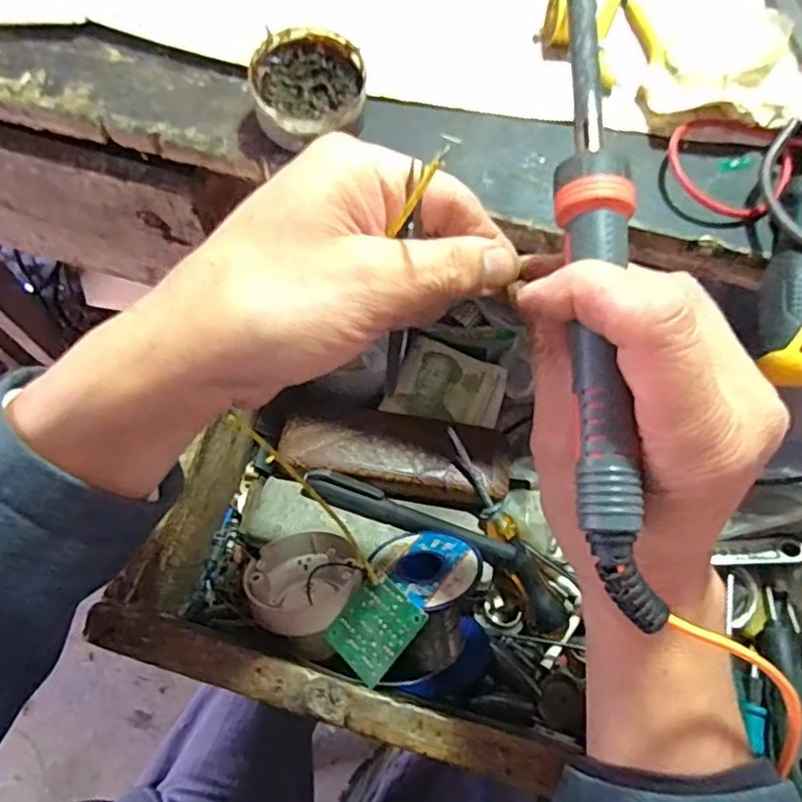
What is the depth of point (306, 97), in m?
0.294
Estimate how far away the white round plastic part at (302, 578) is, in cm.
35.4
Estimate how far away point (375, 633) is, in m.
0.317
